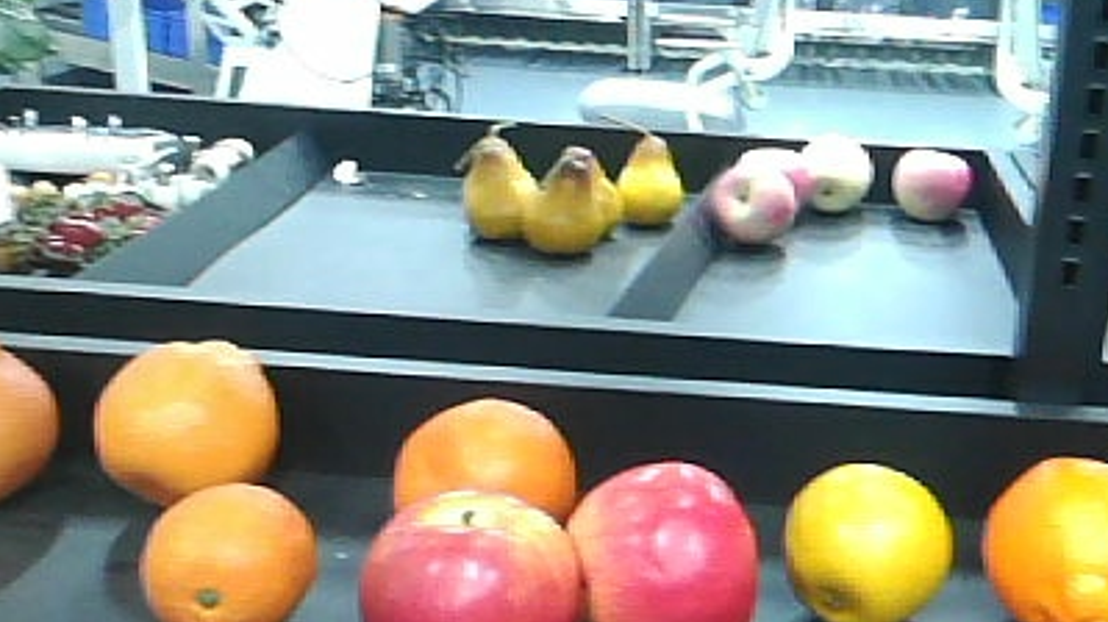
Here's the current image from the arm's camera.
Not the length, the width: how wide is the lemon seen at column 870, row 534?
About 8.3 centimeters, judging by the image.

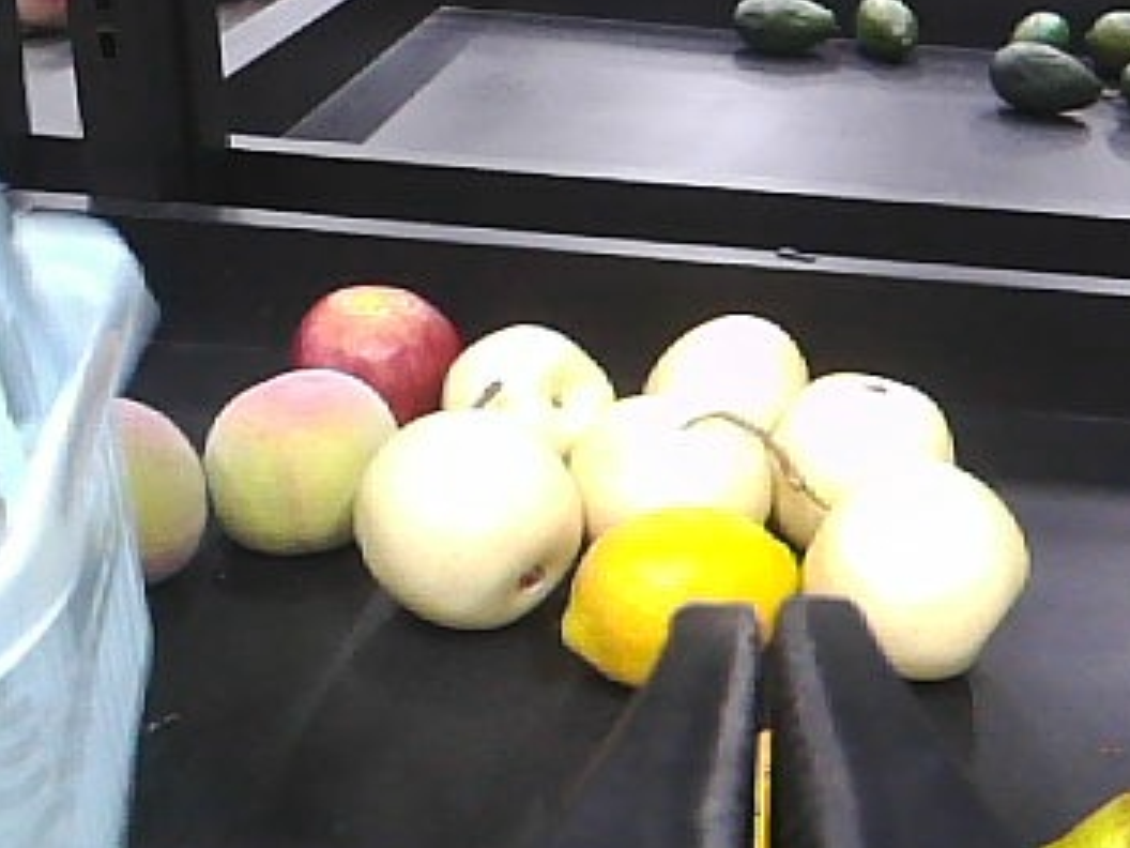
Not the length, the width: how wide is the apple seen at column 467, row 502?
About 8.1 centimeters, judging by the image.

